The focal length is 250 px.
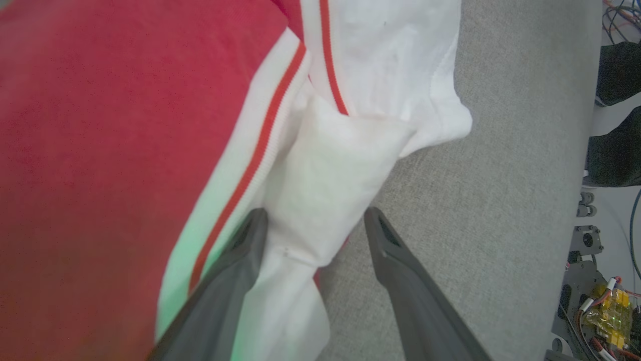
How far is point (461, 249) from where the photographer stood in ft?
0.422

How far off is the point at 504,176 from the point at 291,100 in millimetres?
134

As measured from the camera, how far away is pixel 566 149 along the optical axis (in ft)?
0.552

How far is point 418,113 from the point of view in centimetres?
12.8

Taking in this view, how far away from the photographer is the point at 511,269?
134 millimetres

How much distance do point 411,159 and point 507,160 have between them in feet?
0.219

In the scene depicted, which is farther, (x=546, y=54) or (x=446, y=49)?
(x=546, y=54)

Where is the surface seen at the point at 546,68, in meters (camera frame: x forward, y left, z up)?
(0.178, -0.173, 0.079)

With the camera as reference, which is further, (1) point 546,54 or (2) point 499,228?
(1) point 546,54

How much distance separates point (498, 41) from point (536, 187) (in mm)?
105

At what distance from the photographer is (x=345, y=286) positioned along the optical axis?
0.112 m

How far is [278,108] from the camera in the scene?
0.317 ft

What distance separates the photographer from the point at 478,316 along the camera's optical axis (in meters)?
0.124

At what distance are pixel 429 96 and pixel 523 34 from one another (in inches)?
4.90

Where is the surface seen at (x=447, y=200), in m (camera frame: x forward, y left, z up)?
(0.132, -0.070, -0.015)

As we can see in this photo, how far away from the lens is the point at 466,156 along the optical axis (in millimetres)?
141
